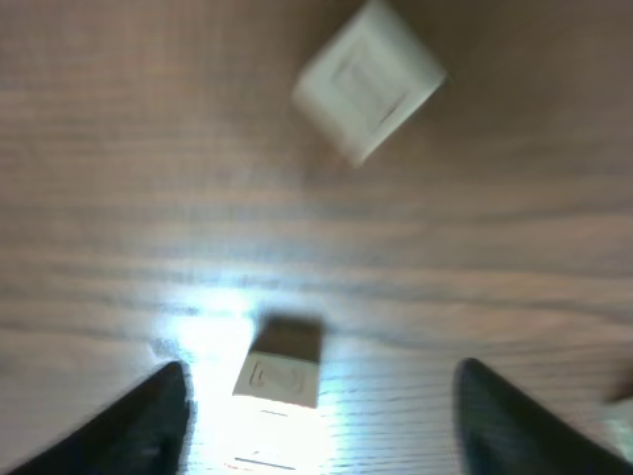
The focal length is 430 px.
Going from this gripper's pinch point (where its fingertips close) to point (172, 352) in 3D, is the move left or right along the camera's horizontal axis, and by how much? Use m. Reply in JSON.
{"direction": "left", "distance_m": 0.059}

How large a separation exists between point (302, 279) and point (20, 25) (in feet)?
0.442

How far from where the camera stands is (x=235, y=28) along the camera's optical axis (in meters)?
0.147

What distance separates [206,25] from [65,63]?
0.053m

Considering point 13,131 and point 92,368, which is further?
point 92,368

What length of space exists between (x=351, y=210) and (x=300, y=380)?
66 millimetres

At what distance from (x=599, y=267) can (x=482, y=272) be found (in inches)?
1.75

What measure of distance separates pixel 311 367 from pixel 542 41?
5.68 inches

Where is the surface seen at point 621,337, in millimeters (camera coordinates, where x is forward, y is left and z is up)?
(167, -120, -39)

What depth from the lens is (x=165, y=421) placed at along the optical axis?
0.084 meters

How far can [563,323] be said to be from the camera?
0.167 metres

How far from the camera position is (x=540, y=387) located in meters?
0.173

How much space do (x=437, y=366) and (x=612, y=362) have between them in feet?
0.229

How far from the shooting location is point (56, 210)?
162 millimetres

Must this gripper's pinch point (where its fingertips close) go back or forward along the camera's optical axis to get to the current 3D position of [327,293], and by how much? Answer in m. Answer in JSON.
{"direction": "forward", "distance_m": 0.072}

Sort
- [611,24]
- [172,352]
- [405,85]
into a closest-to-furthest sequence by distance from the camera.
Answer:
[405,85] → [611,24] → [172,352]

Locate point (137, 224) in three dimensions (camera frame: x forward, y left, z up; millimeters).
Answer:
(163, 68, 5)

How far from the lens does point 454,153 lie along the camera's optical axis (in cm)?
15.4

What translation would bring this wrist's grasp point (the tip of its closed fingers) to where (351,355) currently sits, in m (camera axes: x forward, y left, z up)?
(0.077, -0.014, -0.013)

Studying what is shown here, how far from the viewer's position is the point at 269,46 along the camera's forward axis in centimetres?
14.8

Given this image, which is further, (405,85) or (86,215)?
(86,215)

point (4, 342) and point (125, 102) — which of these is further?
point (4, 342)

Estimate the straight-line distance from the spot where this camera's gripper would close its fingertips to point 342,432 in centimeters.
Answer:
9.8

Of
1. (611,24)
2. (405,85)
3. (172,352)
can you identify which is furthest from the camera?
(172,352)

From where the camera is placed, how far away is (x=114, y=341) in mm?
174

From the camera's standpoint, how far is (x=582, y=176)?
15.4 centimetres

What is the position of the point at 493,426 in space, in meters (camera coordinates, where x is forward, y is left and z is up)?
(0.071, -0.030, -0.032)
